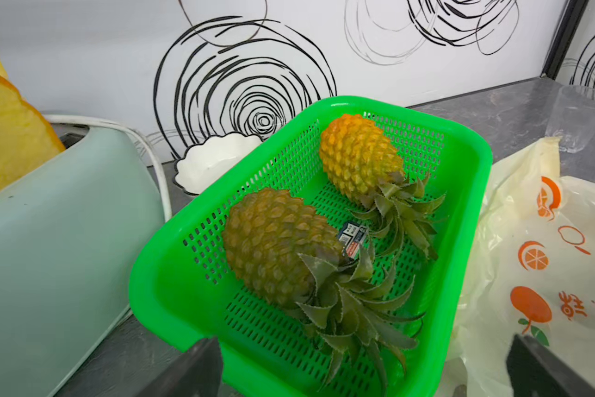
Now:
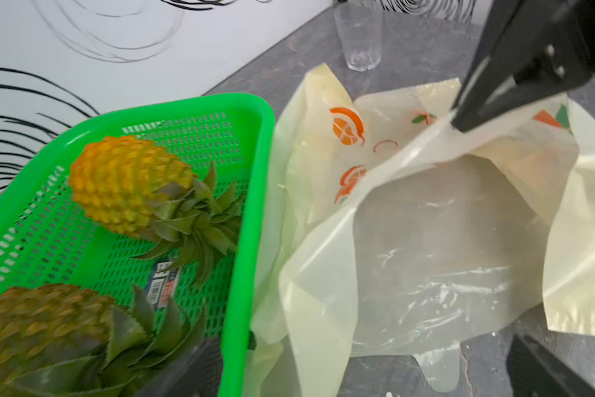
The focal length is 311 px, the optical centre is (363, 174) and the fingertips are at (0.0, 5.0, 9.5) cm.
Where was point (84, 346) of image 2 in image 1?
[329, 257]
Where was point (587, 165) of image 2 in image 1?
out of view
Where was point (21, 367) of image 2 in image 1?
[291, 247]
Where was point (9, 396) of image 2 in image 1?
[281, 262]
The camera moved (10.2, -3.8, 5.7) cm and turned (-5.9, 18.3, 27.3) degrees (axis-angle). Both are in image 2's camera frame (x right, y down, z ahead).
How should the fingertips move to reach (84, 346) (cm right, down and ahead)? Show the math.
Match in image 1: (329, 257)
Lens distortion: small
Corrected for the turn = (329, 257) rotated by (5.9, -18.3, -27.3) degrees = (265, 259)
Disparity in x = 265 - 84 = 181 px
Pixels from centre = 265 - 363 = -98 px
Depth = (focal length · move right - pixels from centre · move ahead) / disparity = (311 · 10.2 - (-98) · 5.7) / 181 = (3172.2 - (-558.6)) / 181 = 3730.8 / 181 = 20.6 cm
Right of the camera ≈ -18.5 cm
Down from the camera ≈ 10.7 cm
Offset = (right, down, depth) - fingertips = (-18.5, 10.7, 20.6) - (0.0, 5.0, 9.5) = (-18.5, 5.7, 11.1) cm
If I closed now, would that point be between the fingertips? no
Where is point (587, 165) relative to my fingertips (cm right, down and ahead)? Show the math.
Match in image 1: out of view, so can't triangulate
Depth by eye ≈ 21.9 cm
Right of the camera = (x - centre x) · depth / focal length = (587 - 363) · 21.9 / 311 = 15.8 cm
Down from the camera = (y - centre y) · depth / focal length = (165 - 174) · 21.9 / 311 = -0.6 cm
Offset = (right, down, depth) - fingertips = (15.8, -0.6, 21.9) - (0.0, 5.0, 9.5) = (15.8, -5.6, 12.4) cm
If I closed now, would that point be between the fingertips? no
